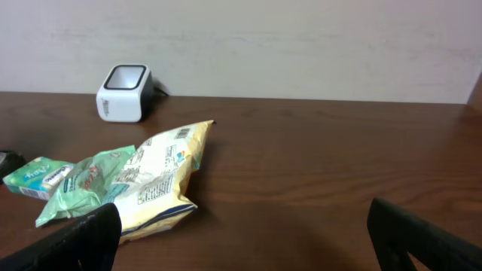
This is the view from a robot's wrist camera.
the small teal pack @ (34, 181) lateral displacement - 0.260 meters left
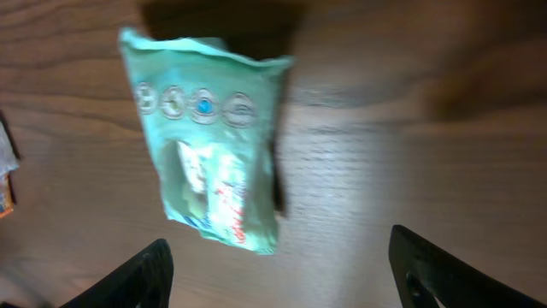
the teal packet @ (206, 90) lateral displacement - 0.025 meters left
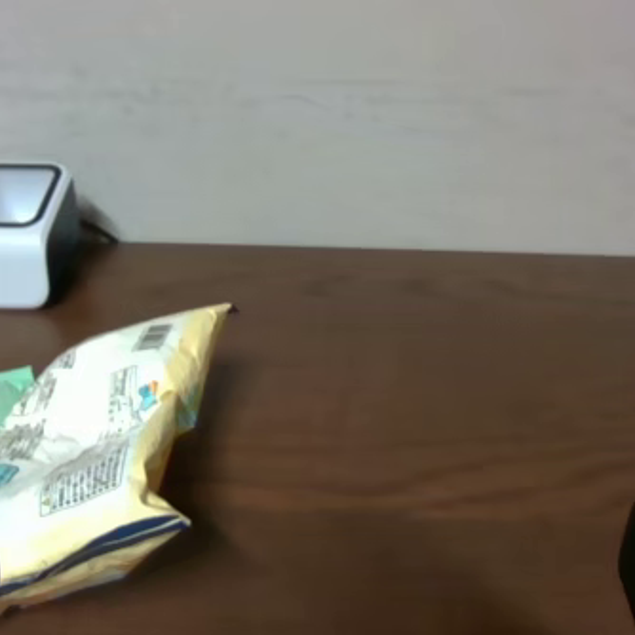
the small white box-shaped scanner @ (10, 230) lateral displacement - 0.220 meters left
